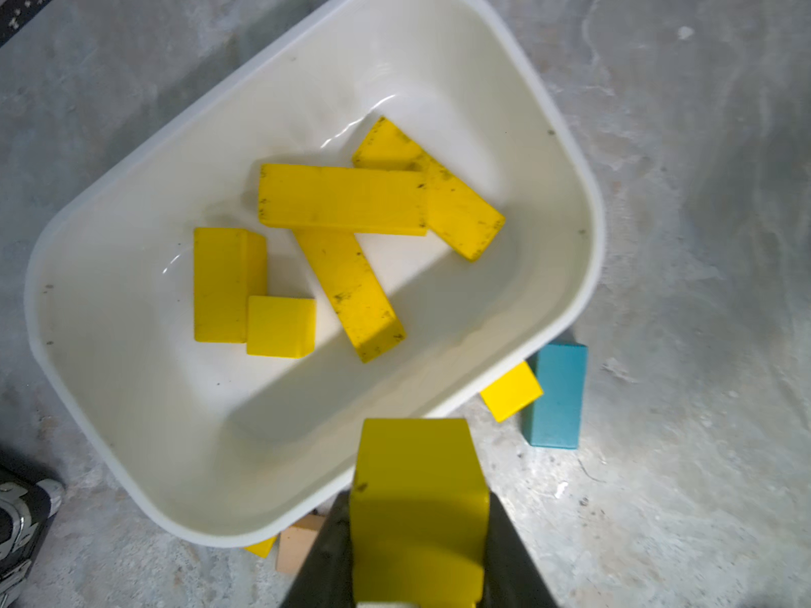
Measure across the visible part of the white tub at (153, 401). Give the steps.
Physical size ≈ 25.2 cm
Opposite edges: (80, 428), (547, 93)
Size in the image = √((547 - 80)² + (428 - 93)²) = 575 px
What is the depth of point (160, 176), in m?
0.16
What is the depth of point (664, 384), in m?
0.22
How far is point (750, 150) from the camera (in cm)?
20.7
